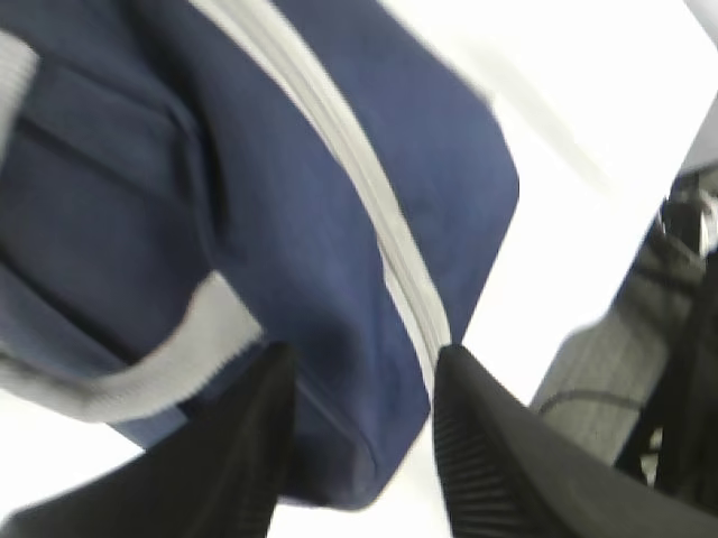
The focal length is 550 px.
**For the surface at (603, 389) and the surface at (597, 107), which is farther from the camera? Tell me briefly.**
The surface at (603, 389), it's more distant.

**What's the depth to the surface at (530, 117)? Tell me briefly.**
I'd estimate 49.7 centimetres.

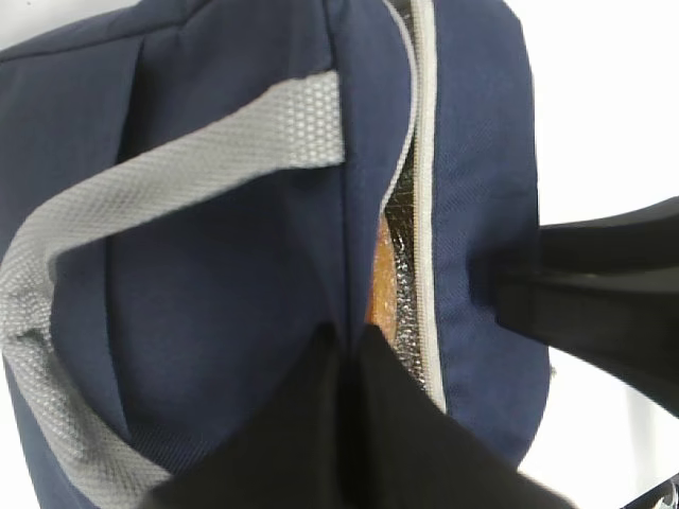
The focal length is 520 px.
**For the surface at (270, 158) and the surface at (216, 475), which is farther from the camera? Tell me briefly.**
The surface at (270, 158), it's more distant.

**What's the depth to the surface at (381, 491)? Tell me briefly.**
I'd estimate 6.4 centimetres.

